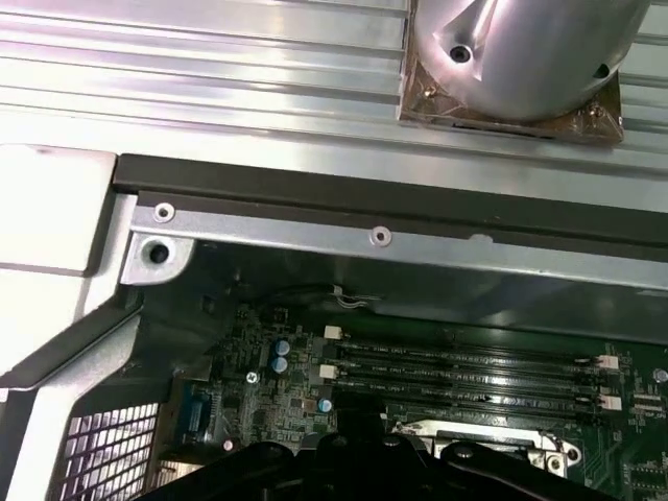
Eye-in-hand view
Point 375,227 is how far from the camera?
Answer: 9.6cm from the camera.
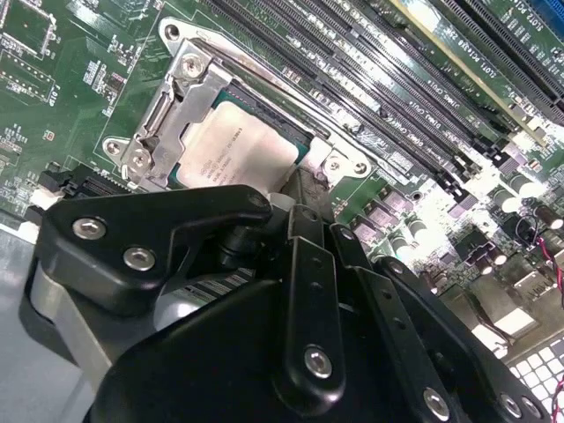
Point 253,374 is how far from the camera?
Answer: 6.3cm from the camera.
